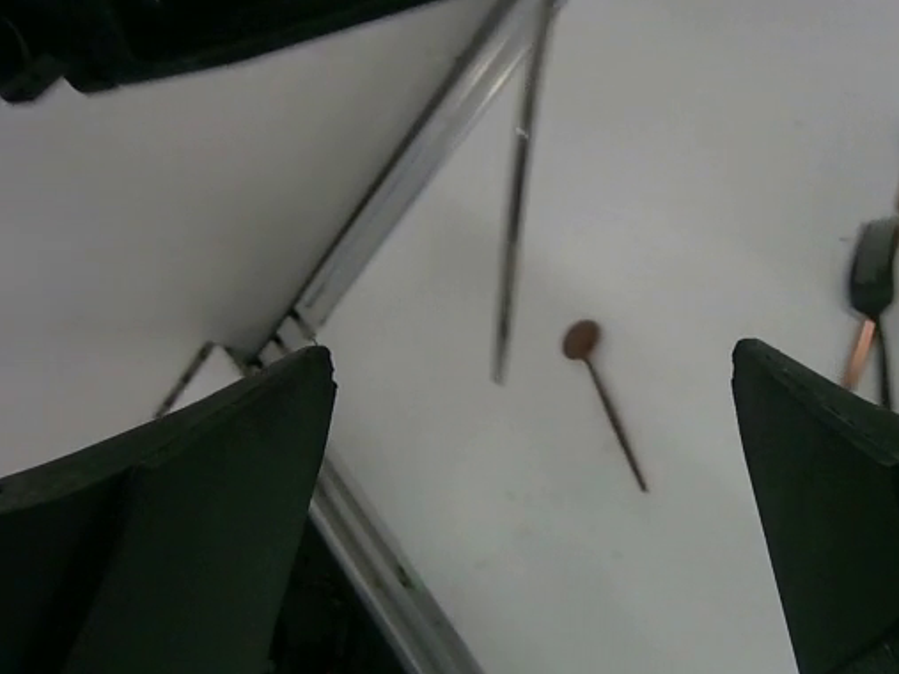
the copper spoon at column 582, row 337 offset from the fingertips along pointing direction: 0.19 m.
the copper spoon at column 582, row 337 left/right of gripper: Right.
